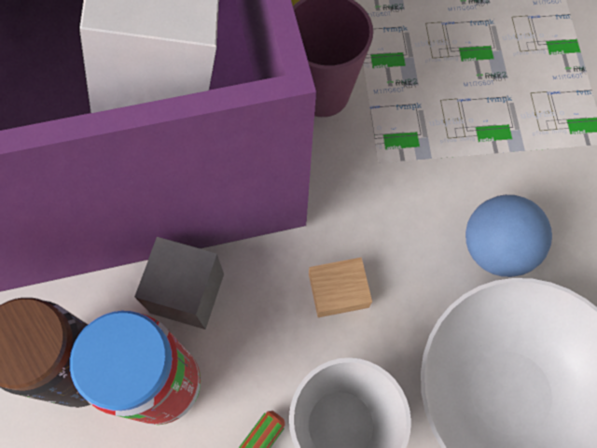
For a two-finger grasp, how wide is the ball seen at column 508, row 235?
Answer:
2.5in
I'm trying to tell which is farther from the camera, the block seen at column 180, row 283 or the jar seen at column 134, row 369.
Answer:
The block is farther.
